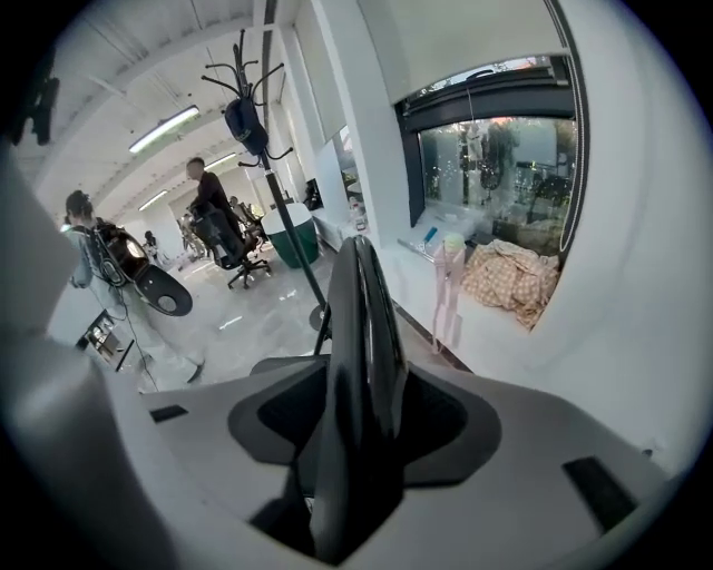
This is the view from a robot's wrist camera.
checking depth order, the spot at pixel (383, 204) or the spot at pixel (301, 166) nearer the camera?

spot at pixel (383, 204)

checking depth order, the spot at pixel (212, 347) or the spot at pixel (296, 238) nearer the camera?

spot at pixel (296, 238)

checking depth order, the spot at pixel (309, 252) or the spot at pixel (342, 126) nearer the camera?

spot at pixel (342, 126)

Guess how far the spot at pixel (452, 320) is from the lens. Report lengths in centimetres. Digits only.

63.5

